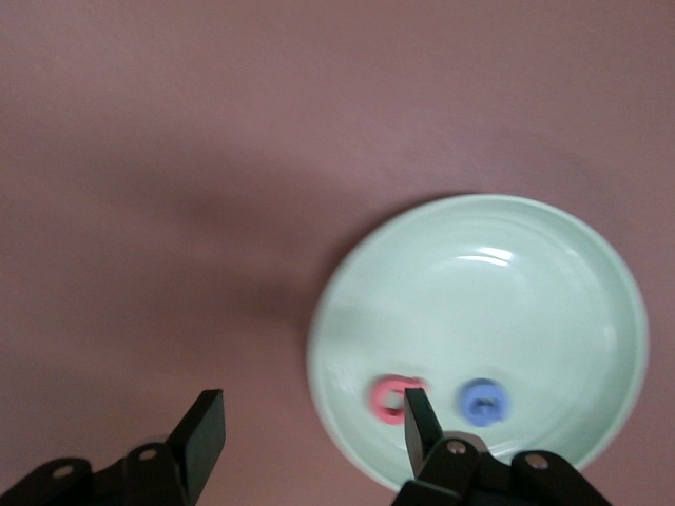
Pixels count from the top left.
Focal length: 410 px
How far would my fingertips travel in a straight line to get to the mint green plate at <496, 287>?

Approximately 14.7 centimetres.

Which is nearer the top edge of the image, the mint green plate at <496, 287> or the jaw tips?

The mint green plate at <496, 287>.

